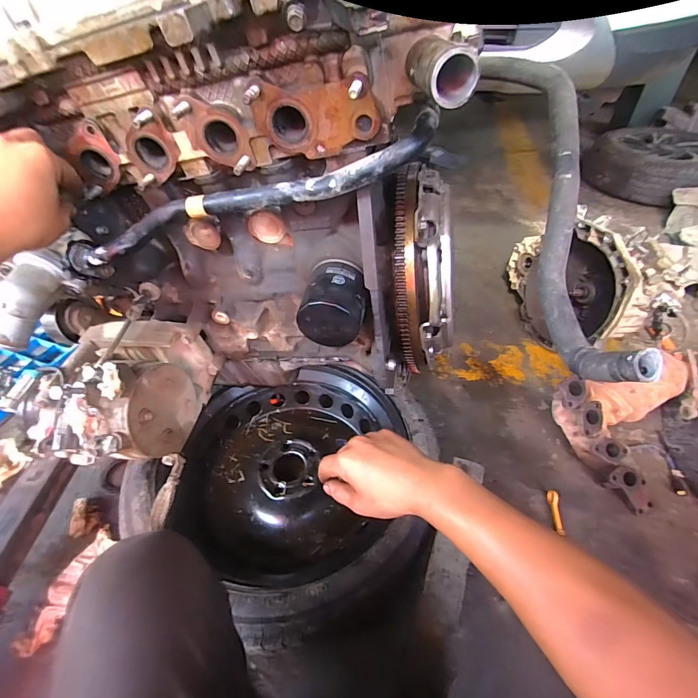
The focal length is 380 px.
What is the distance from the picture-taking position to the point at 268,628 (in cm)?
57.4

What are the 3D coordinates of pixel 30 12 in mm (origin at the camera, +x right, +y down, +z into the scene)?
(-246, -260, 292)

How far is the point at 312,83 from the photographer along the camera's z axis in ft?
1.013

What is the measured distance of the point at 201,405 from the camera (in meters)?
0.548

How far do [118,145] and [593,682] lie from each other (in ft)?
1.964

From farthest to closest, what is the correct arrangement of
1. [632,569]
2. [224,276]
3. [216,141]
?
1. [632,569]
2. [224,276]
3. [216,141]

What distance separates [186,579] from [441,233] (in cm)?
43.3

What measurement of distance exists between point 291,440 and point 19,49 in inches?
30.02

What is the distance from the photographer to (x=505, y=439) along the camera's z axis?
95.3 centimetres

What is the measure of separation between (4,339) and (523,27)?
1.014 meters

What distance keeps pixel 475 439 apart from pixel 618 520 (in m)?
0.332

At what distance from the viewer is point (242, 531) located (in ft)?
2.629

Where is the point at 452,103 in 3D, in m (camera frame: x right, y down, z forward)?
(0.075, -0.177, 0.273)

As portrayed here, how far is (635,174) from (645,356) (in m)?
2.385

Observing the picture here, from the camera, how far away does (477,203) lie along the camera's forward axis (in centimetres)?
193.0

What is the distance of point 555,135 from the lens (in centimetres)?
39.3

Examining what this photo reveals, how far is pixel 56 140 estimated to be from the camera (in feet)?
1.284

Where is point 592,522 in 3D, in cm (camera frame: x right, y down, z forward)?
(53.3, 37.9, 82.6)

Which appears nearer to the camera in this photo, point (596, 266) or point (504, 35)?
point (504, 35)

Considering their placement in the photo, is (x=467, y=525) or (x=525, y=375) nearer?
(x=467, y=525)

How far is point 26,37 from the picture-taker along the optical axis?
300mm

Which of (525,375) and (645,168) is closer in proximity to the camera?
(525,375)

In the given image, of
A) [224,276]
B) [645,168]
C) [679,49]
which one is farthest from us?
[645,168]
